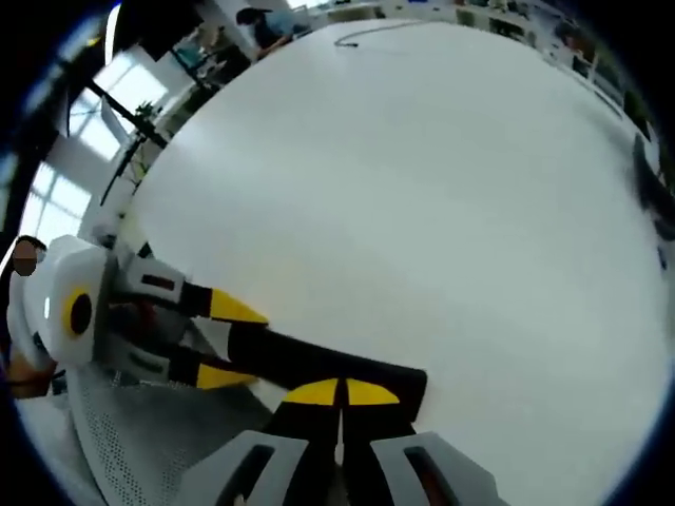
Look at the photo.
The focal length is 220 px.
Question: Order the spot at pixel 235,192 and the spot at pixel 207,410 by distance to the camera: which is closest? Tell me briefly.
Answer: It's the spot at pixel 207,410.

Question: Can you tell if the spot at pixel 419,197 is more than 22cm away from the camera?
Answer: no

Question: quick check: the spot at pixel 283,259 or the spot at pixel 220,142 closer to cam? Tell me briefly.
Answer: The spot at pixel 283,259 is nearer the lens.

